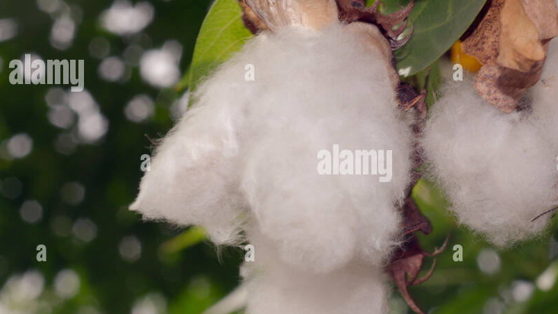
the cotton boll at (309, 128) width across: 3.8cm
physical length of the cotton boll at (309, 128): 5.4cm
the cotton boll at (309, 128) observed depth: 25.2cm
